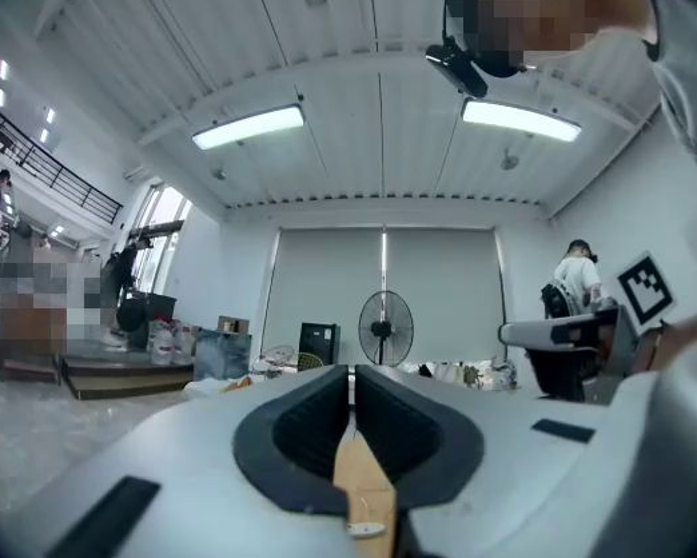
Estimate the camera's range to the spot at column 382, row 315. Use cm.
205.3 cm
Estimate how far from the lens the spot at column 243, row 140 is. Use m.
1.828 m
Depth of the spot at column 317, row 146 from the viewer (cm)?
193.6 cm
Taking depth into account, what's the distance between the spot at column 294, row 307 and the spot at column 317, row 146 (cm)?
218.0 cm
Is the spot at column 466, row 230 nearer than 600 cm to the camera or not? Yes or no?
yes
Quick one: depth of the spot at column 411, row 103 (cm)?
136.1 cm
